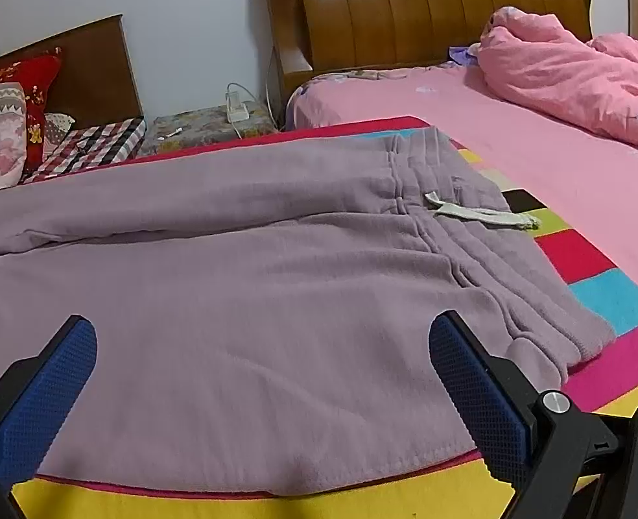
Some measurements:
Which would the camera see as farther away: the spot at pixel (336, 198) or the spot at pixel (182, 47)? spot at pixel (182, 47)
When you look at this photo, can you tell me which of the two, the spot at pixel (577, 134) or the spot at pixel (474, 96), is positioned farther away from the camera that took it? spot at pixel (474, 96)
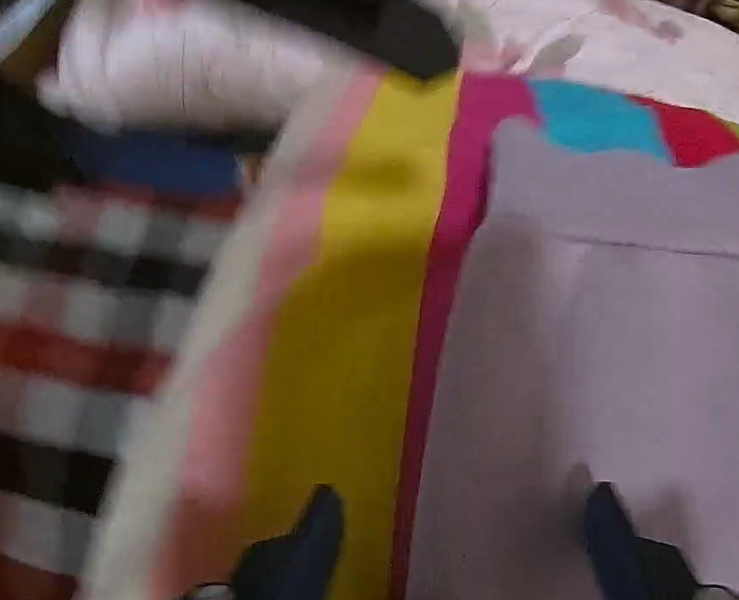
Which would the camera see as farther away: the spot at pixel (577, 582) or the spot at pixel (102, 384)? spot at pixel (102, 384)
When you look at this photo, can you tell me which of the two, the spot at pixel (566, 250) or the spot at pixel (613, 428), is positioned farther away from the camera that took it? spot at pixel (566, 250)
